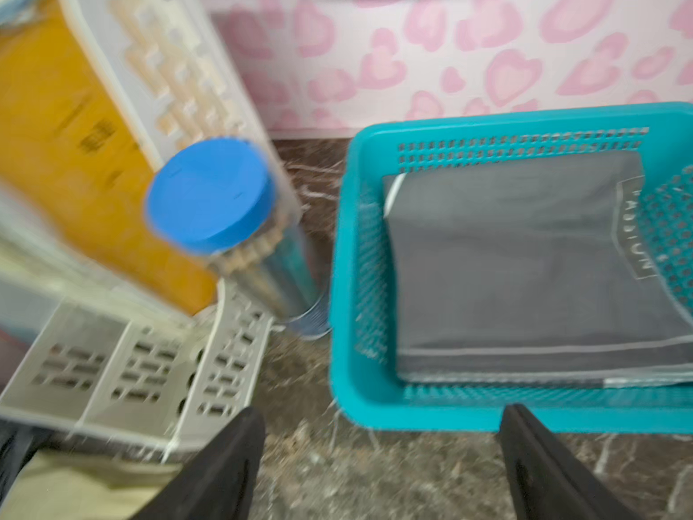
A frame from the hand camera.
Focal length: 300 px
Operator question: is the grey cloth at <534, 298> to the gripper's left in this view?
no

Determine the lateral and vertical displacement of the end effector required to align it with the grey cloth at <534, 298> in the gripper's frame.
Shift 0.146 metres right and 0.073 metres down.

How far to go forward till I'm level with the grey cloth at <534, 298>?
I'd say 0.174 metres.

